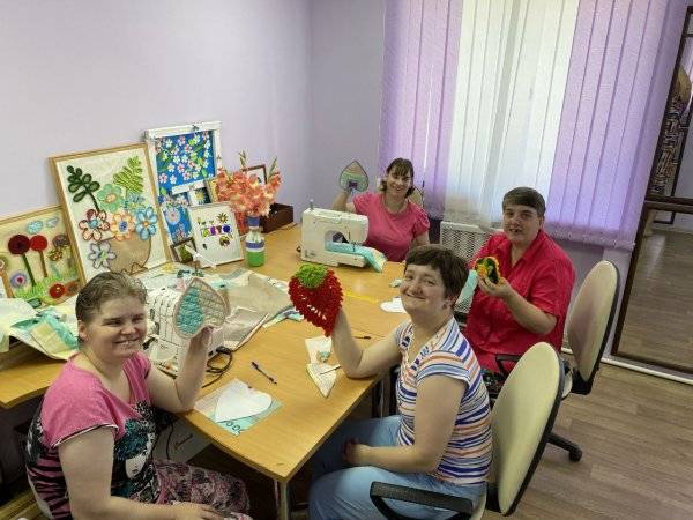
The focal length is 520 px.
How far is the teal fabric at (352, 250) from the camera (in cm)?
253.7
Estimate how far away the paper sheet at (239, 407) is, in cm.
149.4
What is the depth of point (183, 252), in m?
2.559
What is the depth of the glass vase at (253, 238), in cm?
250.0
